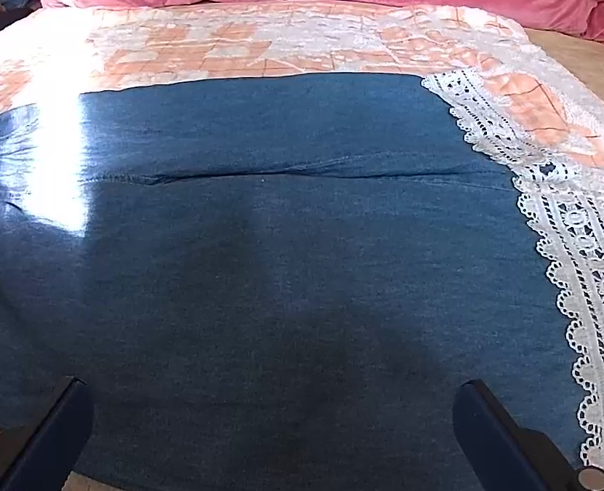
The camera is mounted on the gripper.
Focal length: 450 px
checking depth order, the spot at pixel (265, 463) or the spot at pixel (506, 55) nearer the camera?
spot at pixel (265, 463)
Which lies at a shorter distance from the camera: the spot at pixel (124, 86) or the spot at pixel (408, 454)?
spot at pixel (408, 454)
Tell which is farther away: the spot at pixel (147, 153) or the spot at pixel (47, 282).
spot at pixel (147, 153)
